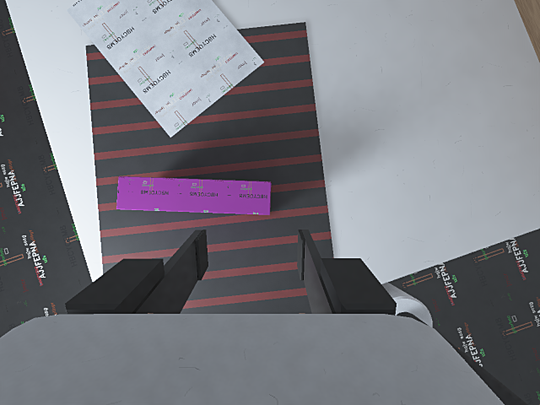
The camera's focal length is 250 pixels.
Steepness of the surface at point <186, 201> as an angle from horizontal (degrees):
0 deg
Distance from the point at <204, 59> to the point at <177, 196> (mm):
262 mm
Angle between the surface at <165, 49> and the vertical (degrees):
90 deg
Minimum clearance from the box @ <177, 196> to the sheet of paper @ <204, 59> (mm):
82 mm
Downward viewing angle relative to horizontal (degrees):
87 deg
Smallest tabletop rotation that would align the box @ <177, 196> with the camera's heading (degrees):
85 deg
